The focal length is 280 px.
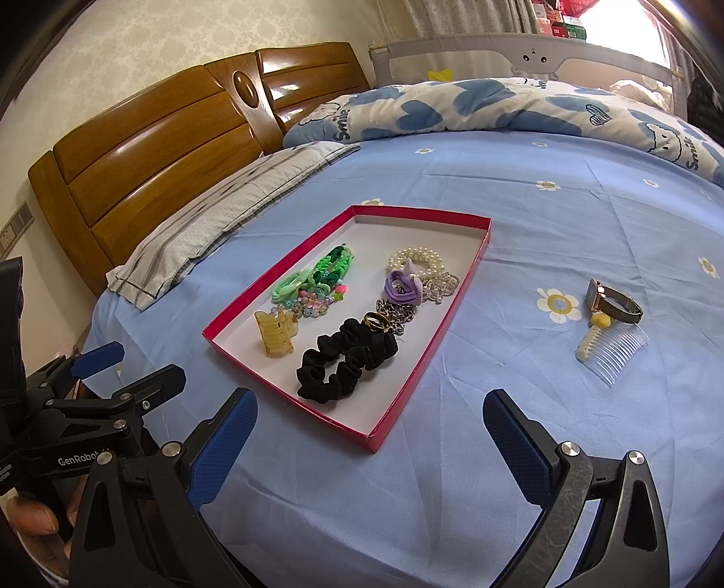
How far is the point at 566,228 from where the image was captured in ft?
0.949

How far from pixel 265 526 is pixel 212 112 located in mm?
1158

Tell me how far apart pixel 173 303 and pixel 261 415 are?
0.310 m

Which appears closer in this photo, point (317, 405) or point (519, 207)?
point (317, 405)

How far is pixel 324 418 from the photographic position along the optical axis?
161 mm

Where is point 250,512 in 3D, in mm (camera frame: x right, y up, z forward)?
(-82, -140, 143)

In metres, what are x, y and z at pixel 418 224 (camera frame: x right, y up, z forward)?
(0.068, 0.117, 0.361)

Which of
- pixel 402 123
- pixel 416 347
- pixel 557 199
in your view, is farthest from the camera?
pixel 402 123

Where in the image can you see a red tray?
(467, 274)

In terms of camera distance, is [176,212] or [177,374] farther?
[176,212]

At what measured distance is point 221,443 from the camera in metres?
0.074

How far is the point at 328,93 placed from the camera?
1.119 meters

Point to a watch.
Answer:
(611, 301)

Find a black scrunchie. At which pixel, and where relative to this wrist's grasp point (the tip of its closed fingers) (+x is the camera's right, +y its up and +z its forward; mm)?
[346, 360], offset (-17, 1, 71)

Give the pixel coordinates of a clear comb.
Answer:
(613, 351)

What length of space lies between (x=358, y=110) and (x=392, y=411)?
0.982 m

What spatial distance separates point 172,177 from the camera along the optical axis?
67.2cm

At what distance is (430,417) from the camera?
0.572 feet

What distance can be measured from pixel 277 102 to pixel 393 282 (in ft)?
3.834

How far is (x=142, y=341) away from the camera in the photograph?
32.3 centimetres

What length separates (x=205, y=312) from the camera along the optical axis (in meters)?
0.331
